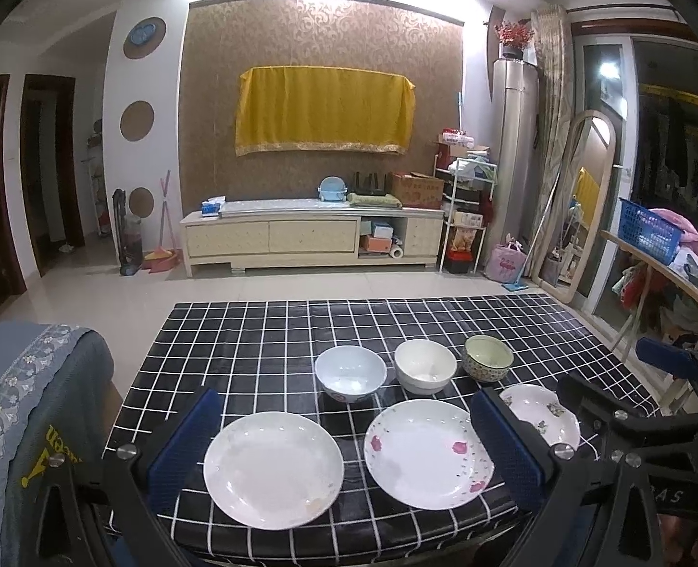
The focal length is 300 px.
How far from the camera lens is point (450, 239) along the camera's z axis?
2006 millimetres

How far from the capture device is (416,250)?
2.016 metres

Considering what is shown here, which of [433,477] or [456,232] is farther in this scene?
[456,232]

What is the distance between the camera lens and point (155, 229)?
5.801 feet

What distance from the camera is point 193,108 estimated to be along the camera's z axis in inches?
59.04

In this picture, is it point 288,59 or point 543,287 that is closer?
point 288,59

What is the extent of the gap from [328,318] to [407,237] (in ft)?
4.589

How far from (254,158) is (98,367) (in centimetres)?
163.6

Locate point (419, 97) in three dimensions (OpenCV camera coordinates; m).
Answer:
(0.518, -1.374, 1.818)

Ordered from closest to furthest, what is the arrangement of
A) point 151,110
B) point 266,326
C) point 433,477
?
1. point 433,477
2. point 266,326
3. point 151,110

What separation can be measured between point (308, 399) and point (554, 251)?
101.28 inches

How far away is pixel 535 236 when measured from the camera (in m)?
2.007

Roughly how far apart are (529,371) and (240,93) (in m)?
1.990

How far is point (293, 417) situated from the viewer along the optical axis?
394 mm

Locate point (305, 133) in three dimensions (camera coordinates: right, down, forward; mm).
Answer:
(-280, -977, 1730)

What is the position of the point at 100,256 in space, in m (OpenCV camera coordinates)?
(-2.255, -0.289, 1.974)

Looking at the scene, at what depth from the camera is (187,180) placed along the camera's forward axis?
5.636 ft

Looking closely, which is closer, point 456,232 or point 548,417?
point 548,417

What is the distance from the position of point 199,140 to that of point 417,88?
1.556m

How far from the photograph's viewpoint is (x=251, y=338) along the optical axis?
59.7cm

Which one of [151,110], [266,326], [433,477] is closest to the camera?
[433,477]

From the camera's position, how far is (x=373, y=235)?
190.7 cm

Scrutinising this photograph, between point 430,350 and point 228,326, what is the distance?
1.430ft
